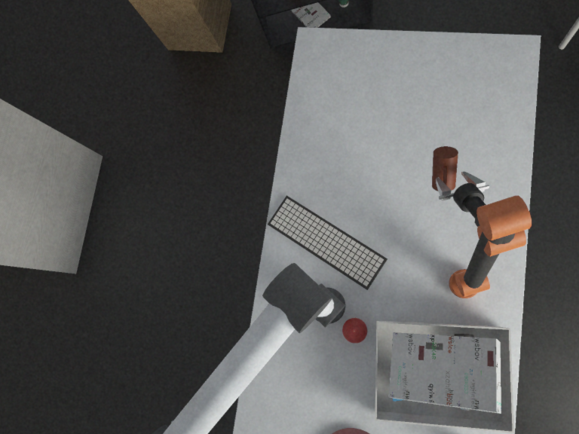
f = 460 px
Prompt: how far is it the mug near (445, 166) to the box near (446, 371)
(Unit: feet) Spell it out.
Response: Two feet.

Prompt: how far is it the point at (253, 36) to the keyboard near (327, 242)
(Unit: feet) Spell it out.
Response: Five feet.

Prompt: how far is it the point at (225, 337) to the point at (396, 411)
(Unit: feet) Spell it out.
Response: Three feet.

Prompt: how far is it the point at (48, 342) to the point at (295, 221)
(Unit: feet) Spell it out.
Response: Five feet.

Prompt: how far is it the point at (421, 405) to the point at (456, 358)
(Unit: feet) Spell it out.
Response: One foot.

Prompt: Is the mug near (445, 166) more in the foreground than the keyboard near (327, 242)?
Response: Yep.

